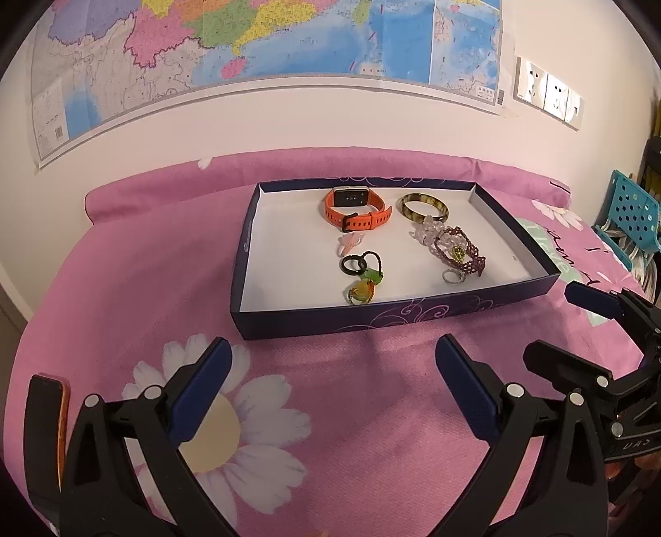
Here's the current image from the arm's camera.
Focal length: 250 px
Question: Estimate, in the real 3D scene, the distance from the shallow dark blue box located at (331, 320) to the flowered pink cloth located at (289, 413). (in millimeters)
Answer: About 64 mm

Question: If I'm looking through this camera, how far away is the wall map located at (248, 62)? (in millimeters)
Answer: About 242 mm

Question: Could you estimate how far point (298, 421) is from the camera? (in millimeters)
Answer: About 126 mm

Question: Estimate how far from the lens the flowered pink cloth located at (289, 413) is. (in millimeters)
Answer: About 130 mm

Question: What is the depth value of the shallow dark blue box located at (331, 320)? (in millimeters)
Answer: About 159 mm

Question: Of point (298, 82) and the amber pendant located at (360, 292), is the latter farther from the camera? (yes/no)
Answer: No

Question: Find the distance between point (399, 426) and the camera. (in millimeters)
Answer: About 124 mm

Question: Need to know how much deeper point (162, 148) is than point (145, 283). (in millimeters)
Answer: About 103 mm

